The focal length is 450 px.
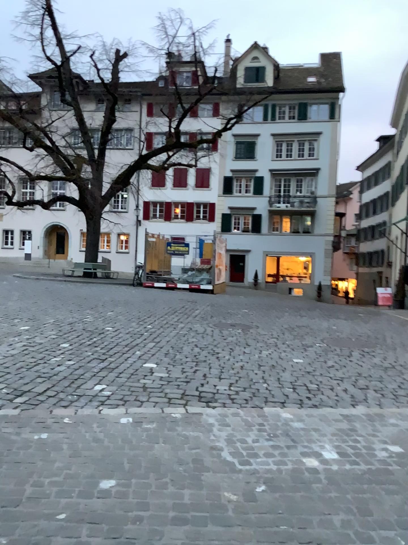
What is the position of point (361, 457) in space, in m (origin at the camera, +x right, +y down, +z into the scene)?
(1.11, 1.34, 3.14)

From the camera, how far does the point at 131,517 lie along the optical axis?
7.43 ft

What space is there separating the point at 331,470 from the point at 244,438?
684 mm

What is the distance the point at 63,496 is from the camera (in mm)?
2398

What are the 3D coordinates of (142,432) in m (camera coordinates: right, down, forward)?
(-0.46, 1.24, 3.36)

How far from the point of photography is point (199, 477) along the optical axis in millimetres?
2693

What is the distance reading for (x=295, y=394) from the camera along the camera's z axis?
4520 millimetres

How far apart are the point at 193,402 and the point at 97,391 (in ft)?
3.10

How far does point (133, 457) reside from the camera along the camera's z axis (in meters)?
2.91

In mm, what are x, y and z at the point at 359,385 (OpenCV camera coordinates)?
(1688, 1284, 4844)

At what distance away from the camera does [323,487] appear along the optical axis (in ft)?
8.81

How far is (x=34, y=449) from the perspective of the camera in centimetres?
297

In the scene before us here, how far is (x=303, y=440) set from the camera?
338 cm

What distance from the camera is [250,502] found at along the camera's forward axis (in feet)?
8.09
